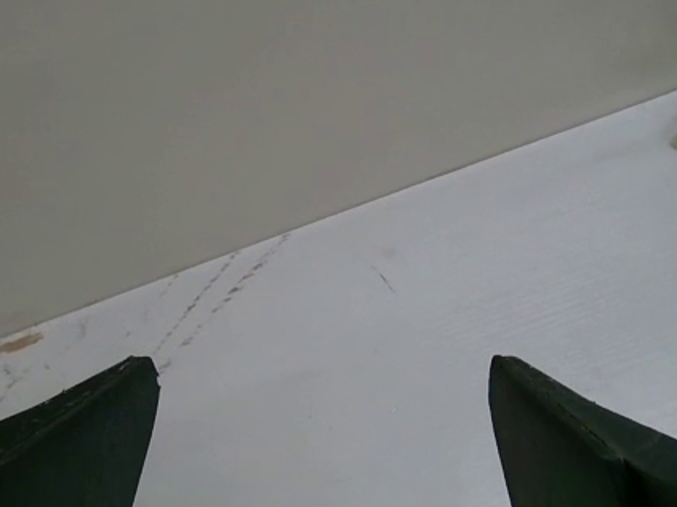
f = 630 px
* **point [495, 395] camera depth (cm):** 14.3
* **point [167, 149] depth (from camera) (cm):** 34.4
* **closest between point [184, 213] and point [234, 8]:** point [234, 8]
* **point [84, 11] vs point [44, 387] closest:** point [84, 11]
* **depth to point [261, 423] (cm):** 34.7
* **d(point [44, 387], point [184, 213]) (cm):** 13.9
